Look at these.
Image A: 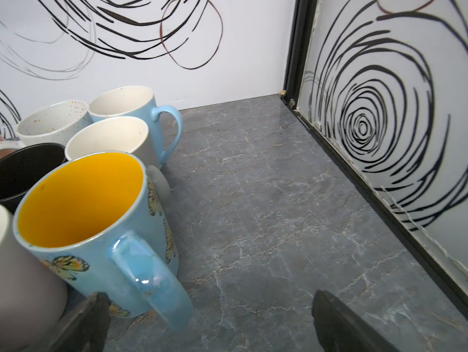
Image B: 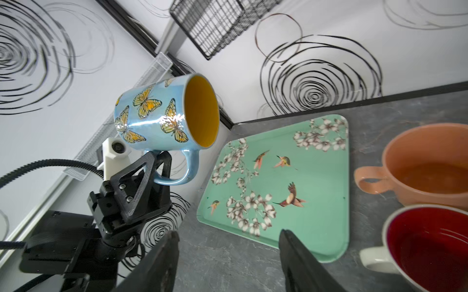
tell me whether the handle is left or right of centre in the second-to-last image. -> left
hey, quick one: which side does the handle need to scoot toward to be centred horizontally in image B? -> left
